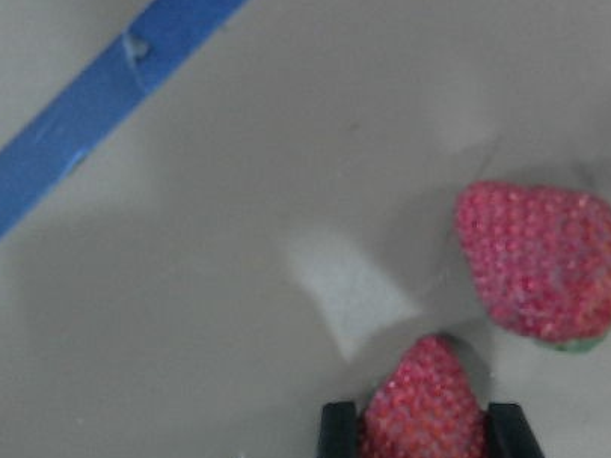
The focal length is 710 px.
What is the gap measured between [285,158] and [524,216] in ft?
0.15

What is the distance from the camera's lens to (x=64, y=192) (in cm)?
12.6

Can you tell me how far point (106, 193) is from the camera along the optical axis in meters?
0.13

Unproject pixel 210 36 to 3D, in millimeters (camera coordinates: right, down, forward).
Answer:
(-16, -32, 122)

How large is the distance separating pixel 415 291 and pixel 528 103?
4.5 centimetres

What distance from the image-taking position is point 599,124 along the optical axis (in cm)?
14.2

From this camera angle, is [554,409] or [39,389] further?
[554,409]

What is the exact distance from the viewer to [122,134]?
0.409ft

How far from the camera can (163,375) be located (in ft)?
0.47

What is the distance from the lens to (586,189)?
0.15 metres

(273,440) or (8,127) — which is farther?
(273,440)

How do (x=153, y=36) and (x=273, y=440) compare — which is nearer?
(x=153, y=36)

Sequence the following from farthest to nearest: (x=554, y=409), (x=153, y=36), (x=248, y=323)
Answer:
1. (x=554, y=409)
2. (x=248, y=323)
3. (x=153, y=36)

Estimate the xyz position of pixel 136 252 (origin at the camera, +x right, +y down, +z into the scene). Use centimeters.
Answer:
(-3.1, 0.4, 13.2)

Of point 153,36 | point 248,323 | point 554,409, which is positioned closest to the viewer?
point 153,36

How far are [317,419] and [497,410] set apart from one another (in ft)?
0.13

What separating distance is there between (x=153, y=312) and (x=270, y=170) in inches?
1.40

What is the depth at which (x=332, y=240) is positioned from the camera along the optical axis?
5.49 inches

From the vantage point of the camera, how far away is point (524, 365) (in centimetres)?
16.1

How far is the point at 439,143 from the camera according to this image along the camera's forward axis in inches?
5.39

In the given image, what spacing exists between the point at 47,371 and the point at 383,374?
68 mm

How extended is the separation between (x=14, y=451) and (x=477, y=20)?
121 millimetres

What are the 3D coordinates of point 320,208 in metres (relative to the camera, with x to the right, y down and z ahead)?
(0.003, -0.004, 0.137)
